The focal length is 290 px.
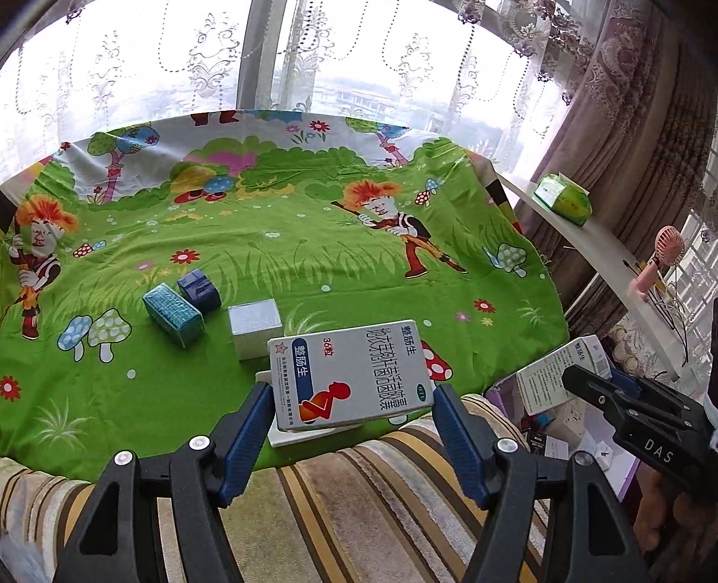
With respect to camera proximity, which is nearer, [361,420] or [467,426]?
[467,426]

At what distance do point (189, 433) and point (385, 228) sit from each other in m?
0.398

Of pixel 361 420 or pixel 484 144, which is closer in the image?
pixel 361 420

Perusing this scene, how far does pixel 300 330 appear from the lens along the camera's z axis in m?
0.277

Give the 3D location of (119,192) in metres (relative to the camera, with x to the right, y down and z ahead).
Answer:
(-0.426, -0.188, 0.357)

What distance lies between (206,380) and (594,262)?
66.0cm

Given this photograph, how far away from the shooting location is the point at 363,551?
9.3 cm

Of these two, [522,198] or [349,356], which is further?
[522,198]

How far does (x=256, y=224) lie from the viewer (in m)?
0.398

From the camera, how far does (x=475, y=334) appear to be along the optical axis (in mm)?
323

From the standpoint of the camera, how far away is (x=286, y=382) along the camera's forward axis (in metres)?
0.109

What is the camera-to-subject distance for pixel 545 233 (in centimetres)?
97.0

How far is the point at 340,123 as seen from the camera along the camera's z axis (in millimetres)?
586

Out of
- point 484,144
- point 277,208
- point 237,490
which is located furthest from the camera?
point 484,144

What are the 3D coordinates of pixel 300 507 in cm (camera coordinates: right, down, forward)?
(-3.1, 11.5, 11.9)

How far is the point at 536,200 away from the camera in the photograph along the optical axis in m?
0.569

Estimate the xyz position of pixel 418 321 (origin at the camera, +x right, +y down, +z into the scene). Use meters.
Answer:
(0.068, 0.034, 0.323)

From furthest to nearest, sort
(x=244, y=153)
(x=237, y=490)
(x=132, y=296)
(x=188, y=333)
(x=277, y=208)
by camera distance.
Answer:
1. (x=244, y=153)
2. (x=277, y=208)
3. (x=132, y=296)
4. (x=188, y=333)
5. (x=237, y=490)

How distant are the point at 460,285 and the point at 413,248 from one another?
9.2cm

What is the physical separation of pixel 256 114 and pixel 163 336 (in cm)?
50.7

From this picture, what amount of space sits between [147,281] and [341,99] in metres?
0.576

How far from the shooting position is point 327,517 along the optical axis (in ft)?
0.369

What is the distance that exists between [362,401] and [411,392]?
21 mm
